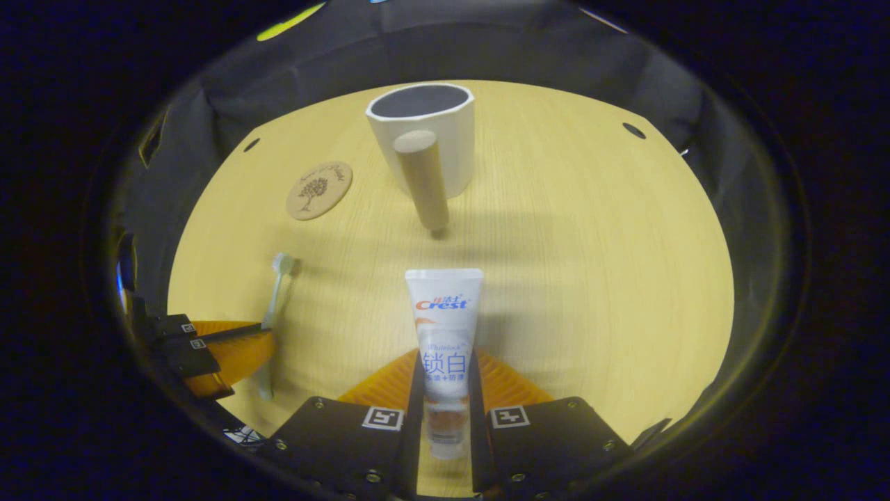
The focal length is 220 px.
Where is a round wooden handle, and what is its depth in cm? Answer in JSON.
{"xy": [423, 181], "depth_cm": 10.8}
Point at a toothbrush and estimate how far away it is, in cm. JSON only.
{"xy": [277, 285], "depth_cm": 16.5}
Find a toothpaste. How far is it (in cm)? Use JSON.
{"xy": [445, 327], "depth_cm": 11.5}
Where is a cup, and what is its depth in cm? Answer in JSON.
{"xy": [427, 132], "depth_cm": 9.4}
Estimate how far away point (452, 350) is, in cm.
11.5
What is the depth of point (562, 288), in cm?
15.6
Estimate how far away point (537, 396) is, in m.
0.079
